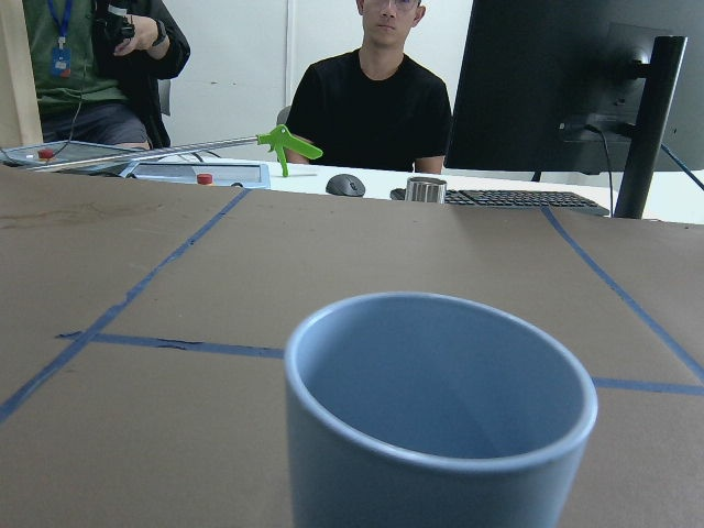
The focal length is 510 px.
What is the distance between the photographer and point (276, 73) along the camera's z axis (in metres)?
2.450

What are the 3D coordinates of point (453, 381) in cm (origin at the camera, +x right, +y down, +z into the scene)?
(3.3, 3.9, 16.9)

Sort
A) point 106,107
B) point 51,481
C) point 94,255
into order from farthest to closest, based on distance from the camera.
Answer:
point 106,107, point 94,255, point 51,481

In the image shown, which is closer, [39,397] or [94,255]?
[39,397]

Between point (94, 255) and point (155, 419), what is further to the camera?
point (94, 255)

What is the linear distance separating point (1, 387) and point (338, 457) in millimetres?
252

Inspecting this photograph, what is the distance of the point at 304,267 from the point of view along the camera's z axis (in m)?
0.456

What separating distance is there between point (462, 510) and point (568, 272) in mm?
437

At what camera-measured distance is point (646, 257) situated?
544mm

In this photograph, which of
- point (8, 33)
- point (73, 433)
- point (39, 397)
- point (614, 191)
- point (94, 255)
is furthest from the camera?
point (8, 33)

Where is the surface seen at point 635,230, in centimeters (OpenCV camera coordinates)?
(35.3, -4.0, 63.7)

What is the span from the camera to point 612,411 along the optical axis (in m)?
0.289

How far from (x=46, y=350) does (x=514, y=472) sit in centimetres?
30.4

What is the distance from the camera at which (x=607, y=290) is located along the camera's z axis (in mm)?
454

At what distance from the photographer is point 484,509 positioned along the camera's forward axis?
0.321 ft

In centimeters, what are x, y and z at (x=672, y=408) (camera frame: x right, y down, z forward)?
(18.6, 8.5, 29.5)

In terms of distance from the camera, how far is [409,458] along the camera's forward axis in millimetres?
96

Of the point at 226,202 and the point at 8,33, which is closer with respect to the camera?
the point at 226,202

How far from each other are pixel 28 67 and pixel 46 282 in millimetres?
1213

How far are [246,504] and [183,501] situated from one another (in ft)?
0.087

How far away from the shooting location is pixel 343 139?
1530 millimetres

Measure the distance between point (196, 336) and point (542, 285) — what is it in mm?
299

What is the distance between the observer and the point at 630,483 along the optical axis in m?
0.239
